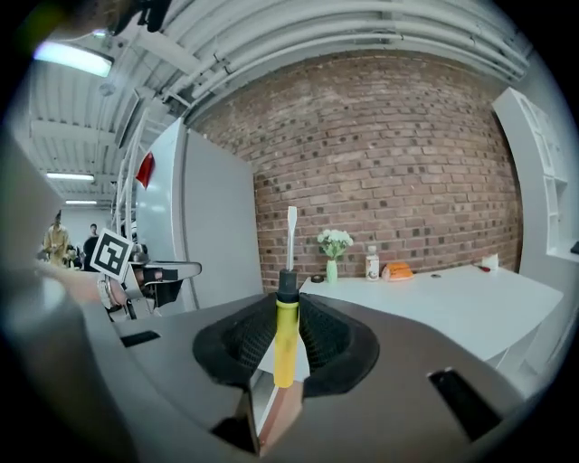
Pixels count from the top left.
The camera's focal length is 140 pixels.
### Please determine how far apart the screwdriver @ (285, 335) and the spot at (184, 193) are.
Estimated: 52.6 centimeters.

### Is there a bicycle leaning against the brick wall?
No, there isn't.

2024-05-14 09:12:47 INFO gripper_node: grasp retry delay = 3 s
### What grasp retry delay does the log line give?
The log line gives a grasp retry delay of 3 s.

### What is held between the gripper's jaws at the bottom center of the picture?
A screwdriver

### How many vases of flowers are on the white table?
One

